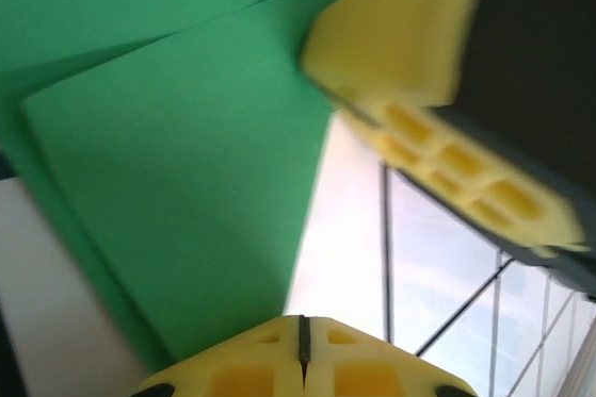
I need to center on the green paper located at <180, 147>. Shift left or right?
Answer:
Left
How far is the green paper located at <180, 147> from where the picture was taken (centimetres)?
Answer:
7.7 centimeters
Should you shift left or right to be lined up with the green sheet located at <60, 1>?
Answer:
Left
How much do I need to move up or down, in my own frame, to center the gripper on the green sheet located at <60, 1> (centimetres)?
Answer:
Up by 6.9 centimeters
